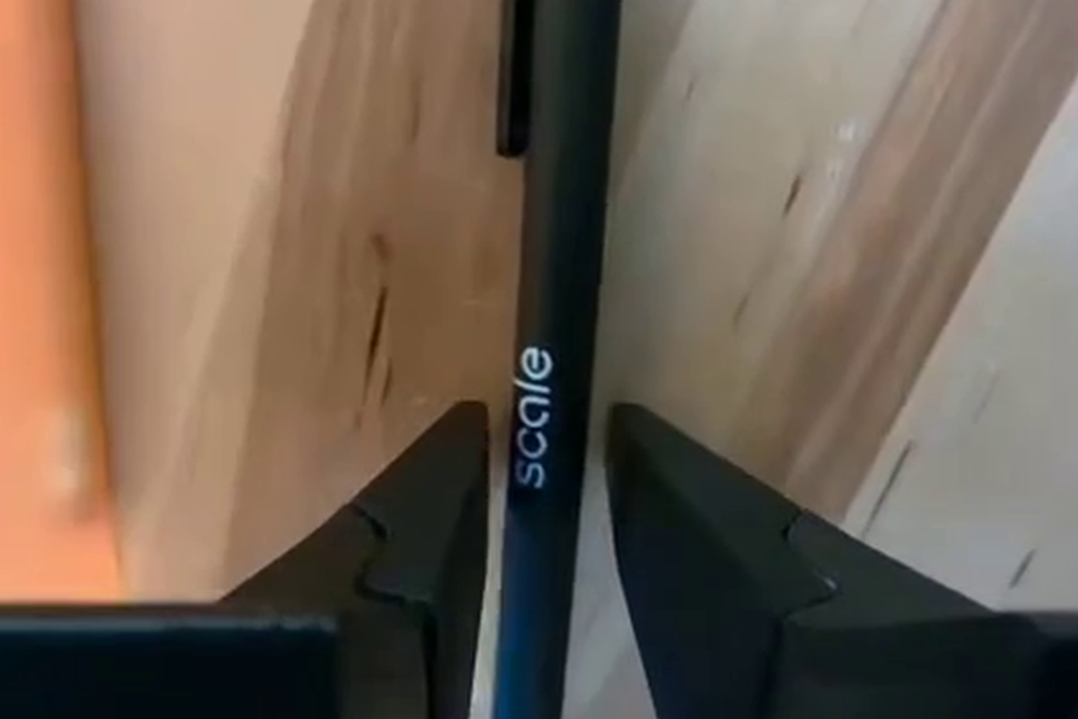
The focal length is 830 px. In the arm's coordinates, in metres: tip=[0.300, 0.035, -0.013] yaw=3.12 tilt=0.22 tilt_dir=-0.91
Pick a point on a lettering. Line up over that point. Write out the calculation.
Lettering: pixel (532, 420)
Spot straight below the gripper: (561, 445)
Gap right in the picture ≈ -0.003 m
Gap up in the picture ≈ 0.008 m
Picture right, in the arm's axes = (cos(yaw), sin(yaw)) = (cos(3.12), sin(3.12)) = (-1.000, 0.022)
Picture up, in the arm's axes = (-sin(yaw), cos(yaw)) = (-0.022, -1.000)
Move = gap right × picture right + gap up × picture up = -0.003 × (-1.000, 0.022) + 0.008 × (-0.022, -1.000) = (0.003, -0.008) m
New position = tip + move = (0.300, 0.035) + (0.003, -0.008) = (0.303, 0.027) m
Length of the move = √(0.003² + (-0.008)²) = 0.009 m
Lined up before the move (within 0.02 m)? 0.009 < 0.02, so yes
